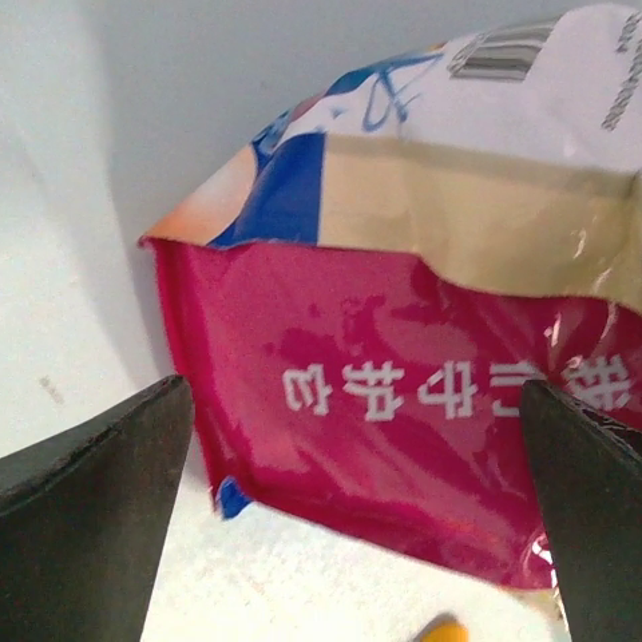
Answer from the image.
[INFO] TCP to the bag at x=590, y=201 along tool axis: 1.5 centimeters.
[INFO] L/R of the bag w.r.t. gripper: Right.
